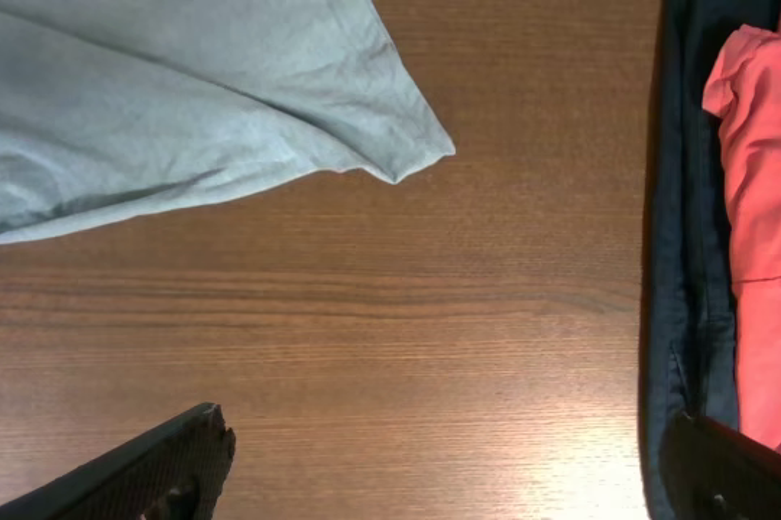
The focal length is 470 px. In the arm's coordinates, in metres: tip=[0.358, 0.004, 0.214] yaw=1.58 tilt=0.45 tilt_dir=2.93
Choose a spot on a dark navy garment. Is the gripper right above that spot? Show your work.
Dark navy garment: at (687, 373)
Where the gripper would land: (410, 314)
Error right in the image ≈ 0.191 m
Error up in the image ≈ -0.040 m
Image right, in the arm's axes = (cos(yaw), sin(yaw)) = (cos(1.58), sin(1.58)) = (-0.009, 1.000)
Image up, in the arm's axes = (-sin(yaw), cos(yaw)) = (-1.000, -0.009)
Move = error right * image right + error up * image up = 0.191 * (-0.009, 1.000) + (-0.040) * (-1.000, -0.009) = (0.038, 0.191) m
New position = tip + move = (0.358, 0.004) + (0.038, 0.191) = (0.396, 0.195) m
Length of the move = sqrt(0.038^2 + 0.191^2) = 0.195 m
Lined up (within 0.02 m)? 0.195 >= 0.02, so no
